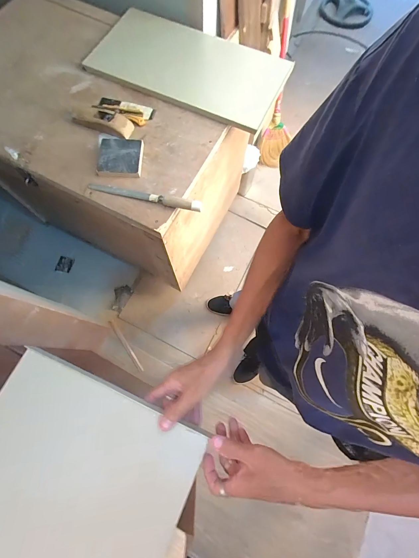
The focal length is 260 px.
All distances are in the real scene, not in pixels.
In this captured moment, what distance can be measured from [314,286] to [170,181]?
1.887 feet

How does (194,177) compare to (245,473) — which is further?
(194,177)

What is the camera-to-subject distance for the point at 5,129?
2.505 feet

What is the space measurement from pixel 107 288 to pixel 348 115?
5.097ft

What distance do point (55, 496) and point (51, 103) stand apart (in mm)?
983

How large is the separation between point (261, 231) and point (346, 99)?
1.36 m

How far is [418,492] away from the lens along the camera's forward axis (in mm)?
284

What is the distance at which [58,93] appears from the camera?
787 mm

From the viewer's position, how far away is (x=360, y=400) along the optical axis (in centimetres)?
24.5

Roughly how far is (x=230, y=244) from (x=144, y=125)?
0.88 metres

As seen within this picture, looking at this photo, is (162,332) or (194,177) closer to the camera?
(194,177)

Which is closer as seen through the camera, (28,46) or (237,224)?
(28,46)

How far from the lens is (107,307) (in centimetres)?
138.3

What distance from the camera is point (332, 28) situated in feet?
6.14

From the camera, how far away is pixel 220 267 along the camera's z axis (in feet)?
4.94

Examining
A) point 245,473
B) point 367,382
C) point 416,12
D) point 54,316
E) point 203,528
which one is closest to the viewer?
point 416,12

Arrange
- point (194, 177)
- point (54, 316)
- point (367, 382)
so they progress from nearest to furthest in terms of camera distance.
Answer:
point (367, 382) → point (194, 177) → point (54, 316)

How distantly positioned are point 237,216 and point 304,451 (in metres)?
1.26

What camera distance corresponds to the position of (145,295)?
1.42 m

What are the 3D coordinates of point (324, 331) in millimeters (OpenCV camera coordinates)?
(137, 63, 310)

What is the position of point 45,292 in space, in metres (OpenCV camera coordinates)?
(-0.901, 0.076, 1.426)

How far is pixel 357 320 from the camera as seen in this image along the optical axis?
247 mm

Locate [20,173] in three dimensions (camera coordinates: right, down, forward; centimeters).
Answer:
(-56.0, -31.5, 77.2)
